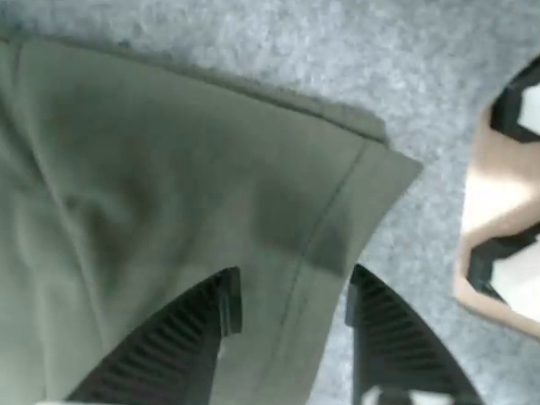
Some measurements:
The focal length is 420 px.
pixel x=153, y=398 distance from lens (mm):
83
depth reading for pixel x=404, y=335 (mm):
98
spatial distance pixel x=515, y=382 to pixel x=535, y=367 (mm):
11
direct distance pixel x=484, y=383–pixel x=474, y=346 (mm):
28
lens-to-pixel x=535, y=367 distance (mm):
181
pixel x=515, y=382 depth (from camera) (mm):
185
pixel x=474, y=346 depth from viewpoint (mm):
169
